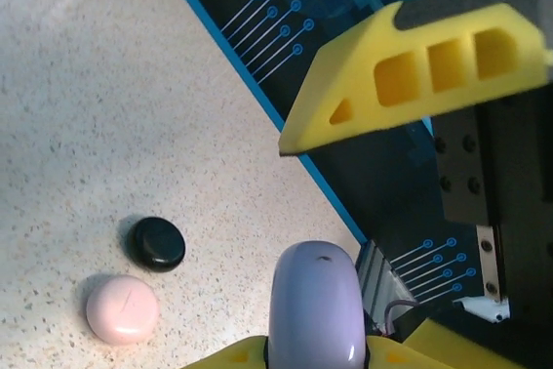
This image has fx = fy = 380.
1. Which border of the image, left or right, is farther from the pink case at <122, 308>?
right
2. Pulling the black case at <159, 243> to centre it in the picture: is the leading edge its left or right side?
right
